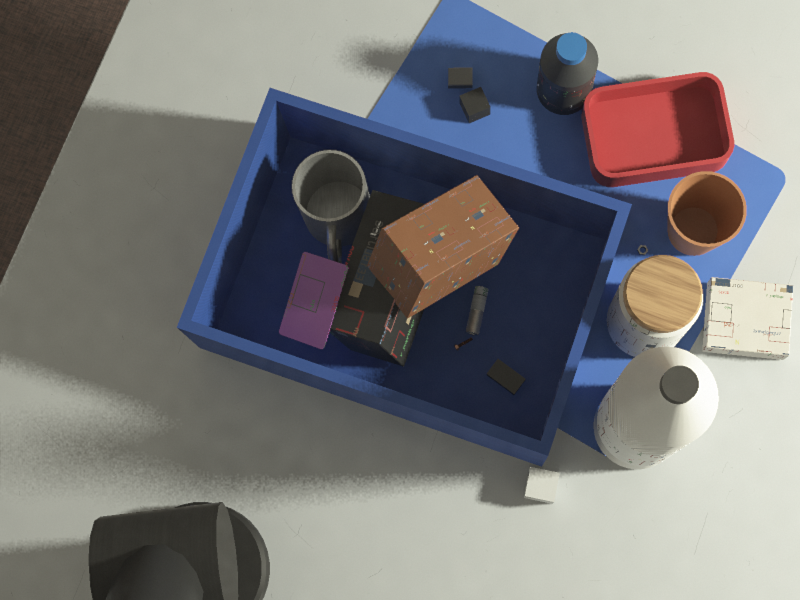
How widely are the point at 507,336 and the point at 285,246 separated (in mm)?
255

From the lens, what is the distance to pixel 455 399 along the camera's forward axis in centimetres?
146.4

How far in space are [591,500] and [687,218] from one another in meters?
0.314

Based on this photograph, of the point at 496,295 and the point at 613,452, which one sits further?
the point at 496,295

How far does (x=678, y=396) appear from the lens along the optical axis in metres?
1.146

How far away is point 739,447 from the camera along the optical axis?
1445 mm

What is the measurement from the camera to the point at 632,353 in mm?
1449

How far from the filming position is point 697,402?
1.181m

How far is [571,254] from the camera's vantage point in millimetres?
1489

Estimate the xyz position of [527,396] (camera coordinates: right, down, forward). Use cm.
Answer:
(13.2, 10.0, 146.1)

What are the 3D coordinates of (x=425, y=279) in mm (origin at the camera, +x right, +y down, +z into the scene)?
(24, -19, 1307)

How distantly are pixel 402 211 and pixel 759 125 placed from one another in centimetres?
41.2

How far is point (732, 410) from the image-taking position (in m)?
1.453

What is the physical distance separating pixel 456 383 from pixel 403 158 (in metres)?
0.240

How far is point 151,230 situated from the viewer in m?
1.522
